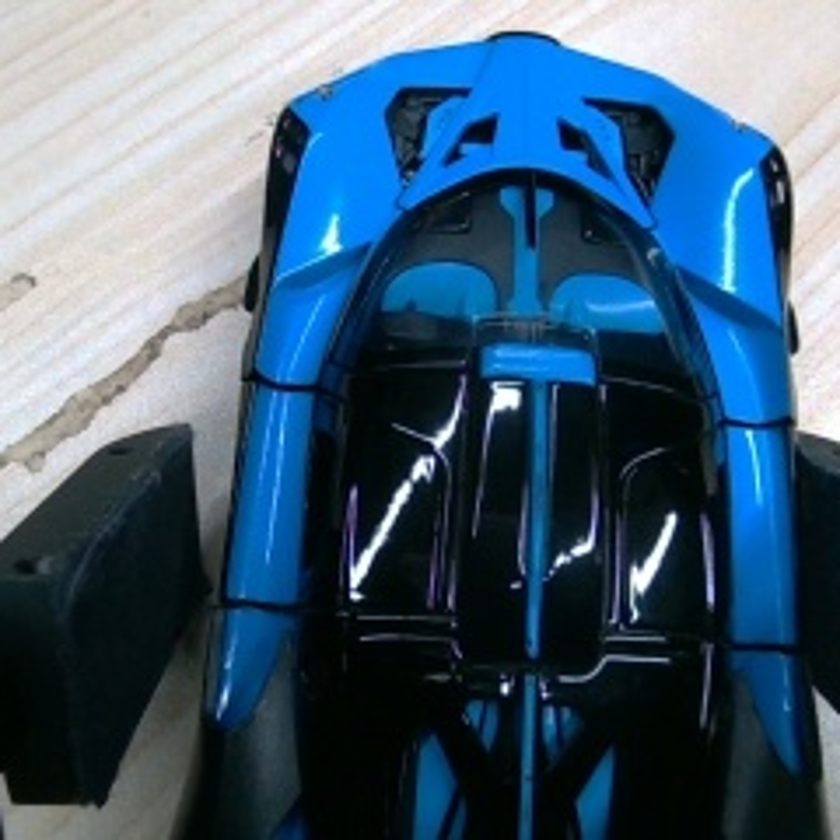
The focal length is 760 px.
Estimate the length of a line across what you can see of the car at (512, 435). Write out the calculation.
Actual span ≈ 5.7 cm
Opposite edges: (239, 435), (792, 435)
Apparent span = 792 − 239 = 553 px
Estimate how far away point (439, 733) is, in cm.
6.7
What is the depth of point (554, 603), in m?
0.067
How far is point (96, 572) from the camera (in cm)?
6.5
